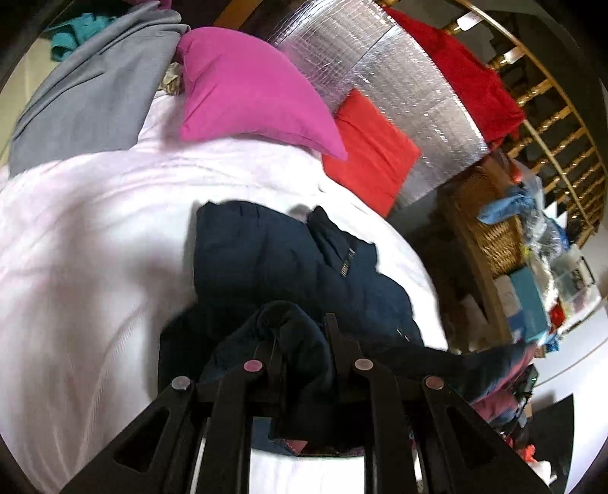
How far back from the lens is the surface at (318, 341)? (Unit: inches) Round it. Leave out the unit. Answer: 4
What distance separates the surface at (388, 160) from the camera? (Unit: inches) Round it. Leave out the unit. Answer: 31
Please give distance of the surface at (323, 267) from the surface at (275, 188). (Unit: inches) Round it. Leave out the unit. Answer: 8
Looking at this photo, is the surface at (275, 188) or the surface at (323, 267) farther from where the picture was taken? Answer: surface at (275, 188)
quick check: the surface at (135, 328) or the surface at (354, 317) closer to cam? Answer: surface at (135, 328)
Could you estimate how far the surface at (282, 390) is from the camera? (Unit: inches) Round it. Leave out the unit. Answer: 3
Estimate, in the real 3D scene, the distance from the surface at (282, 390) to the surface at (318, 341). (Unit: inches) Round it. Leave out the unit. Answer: 1
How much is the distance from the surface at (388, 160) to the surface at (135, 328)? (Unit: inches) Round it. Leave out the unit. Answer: 36
